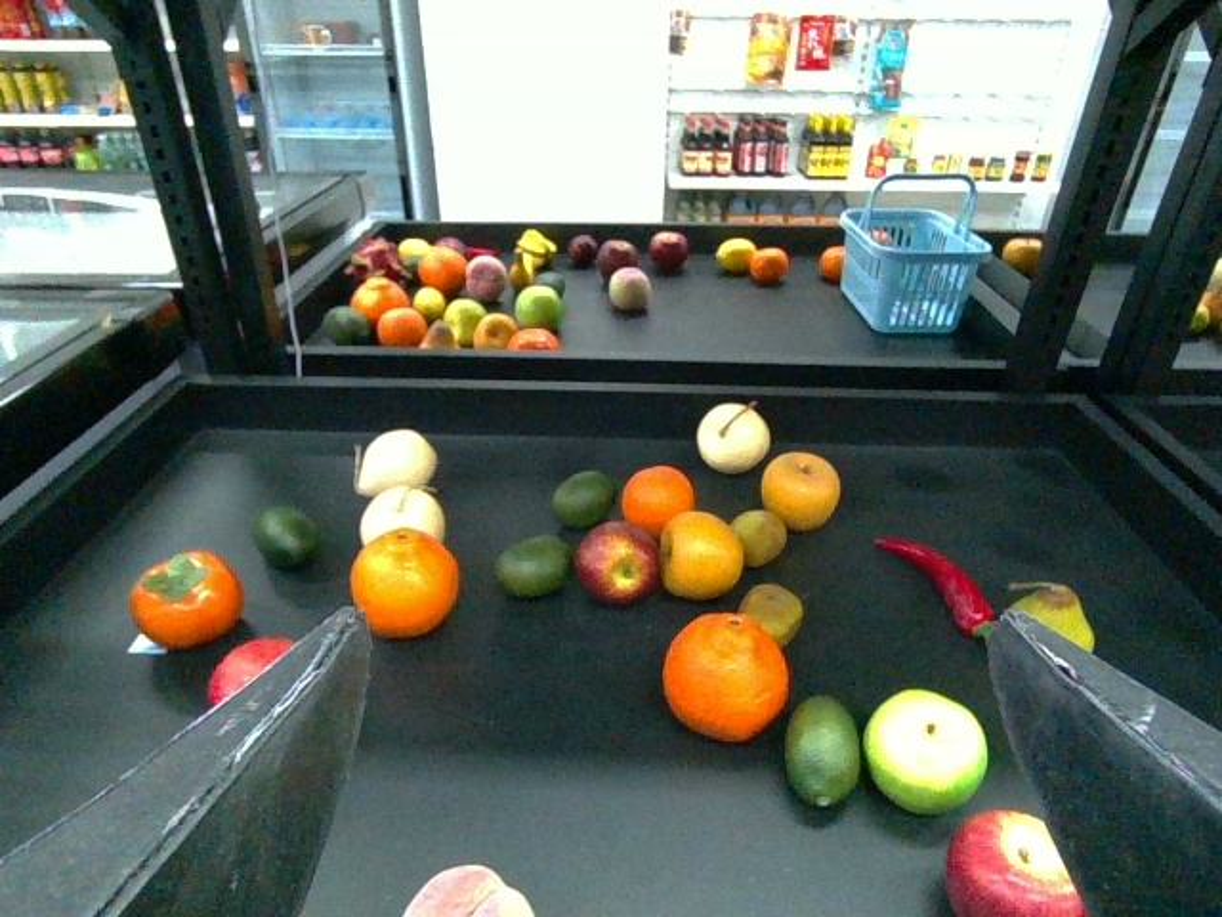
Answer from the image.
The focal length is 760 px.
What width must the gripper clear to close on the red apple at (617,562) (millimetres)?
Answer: 76 mm.
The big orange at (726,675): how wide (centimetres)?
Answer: 9.5 cm.
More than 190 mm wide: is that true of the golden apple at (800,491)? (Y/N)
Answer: N.
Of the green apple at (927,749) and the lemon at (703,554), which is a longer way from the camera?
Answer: The lemon.
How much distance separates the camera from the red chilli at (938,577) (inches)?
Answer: 29.4 in.
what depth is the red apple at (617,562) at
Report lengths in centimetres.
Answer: 69.4 cm.
